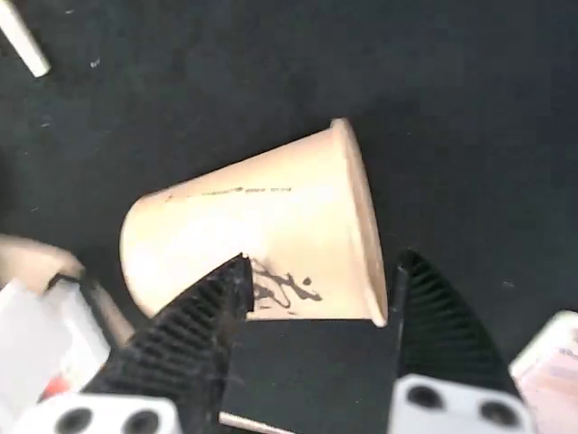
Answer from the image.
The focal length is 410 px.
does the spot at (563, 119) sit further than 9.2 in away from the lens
no

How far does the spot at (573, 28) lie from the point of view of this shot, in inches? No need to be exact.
Close to 6 in.

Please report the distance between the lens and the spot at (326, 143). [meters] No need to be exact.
Its depth is about 0.14 m.

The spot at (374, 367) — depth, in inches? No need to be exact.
Depth: 11 in.

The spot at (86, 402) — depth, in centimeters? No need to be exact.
Looks like 8 cm.

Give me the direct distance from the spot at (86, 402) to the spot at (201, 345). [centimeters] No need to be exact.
Roughly 3 cm.

